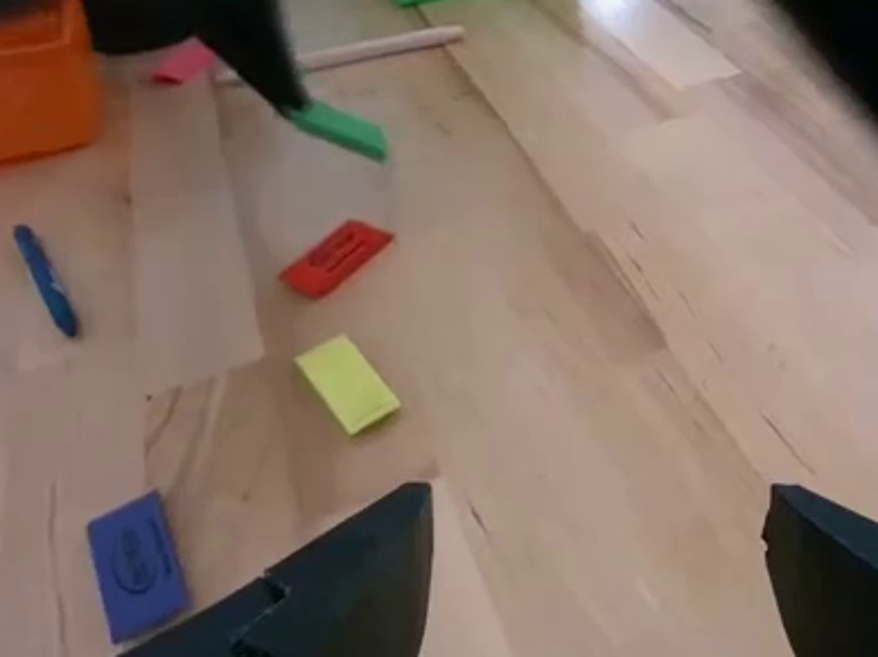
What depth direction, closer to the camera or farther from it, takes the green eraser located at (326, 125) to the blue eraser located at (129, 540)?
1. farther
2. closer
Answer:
2.
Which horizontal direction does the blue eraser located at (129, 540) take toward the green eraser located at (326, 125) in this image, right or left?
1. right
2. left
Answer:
1.
